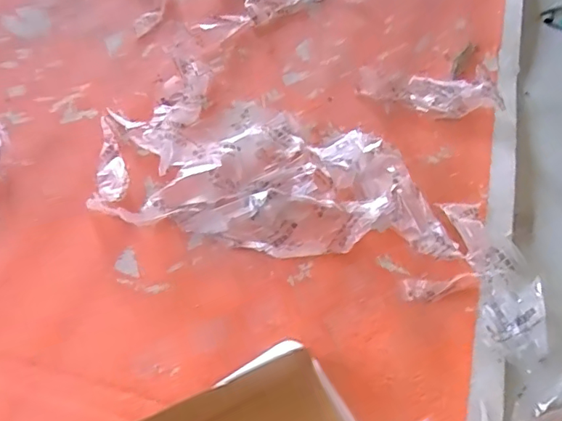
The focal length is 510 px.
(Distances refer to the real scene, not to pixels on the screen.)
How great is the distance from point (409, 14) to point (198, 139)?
53.6 cm

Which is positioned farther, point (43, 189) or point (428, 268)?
point (43, 189)

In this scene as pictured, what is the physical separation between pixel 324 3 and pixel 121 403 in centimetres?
82.5

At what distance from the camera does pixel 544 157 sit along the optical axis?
75.4 centimetres

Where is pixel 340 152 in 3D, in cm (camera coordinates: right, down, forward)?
(7.4, -7.3, 63.3)

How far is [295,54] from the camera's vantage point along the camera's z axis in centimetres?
89.4

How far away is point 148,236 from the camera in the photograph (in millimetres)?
630

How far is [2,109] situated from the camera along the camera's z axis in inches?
30.02

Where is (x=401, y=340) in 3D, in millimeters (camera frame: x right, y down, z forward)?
(131, 142, 553)

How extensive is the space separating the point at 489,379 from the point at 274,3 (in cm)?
76.0

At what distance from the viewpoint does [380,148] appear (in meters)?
0.67

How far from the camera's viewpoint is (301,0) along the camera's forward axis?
1001 millimetres

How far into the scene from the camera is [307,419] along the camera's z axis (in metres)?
0.45

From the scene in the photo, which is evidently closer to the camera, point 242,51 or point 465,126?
point 465,126

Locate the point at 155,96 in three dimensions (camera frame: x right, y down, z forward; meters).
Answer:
(-0.203, -0.184, 0.816)

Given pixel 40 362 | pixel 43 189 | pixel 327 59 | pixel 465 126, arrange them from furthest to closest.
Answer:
pixel 327 59
pixel 465 126
pixel 43 189
pixel 40 362

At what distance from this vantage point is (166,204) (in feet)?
2.04

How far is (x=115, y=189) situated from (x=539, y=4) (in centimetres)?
92.1

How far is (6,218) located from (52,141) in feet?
0.48

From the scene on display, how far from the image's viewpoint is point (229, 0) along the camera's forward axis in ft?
3.36

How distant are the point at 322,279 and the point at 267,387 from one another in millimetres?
183

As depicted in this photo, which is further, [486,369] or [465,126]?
[465,126]

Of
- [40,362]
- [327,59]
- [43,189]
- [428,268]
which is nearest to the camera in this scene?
[40,362]
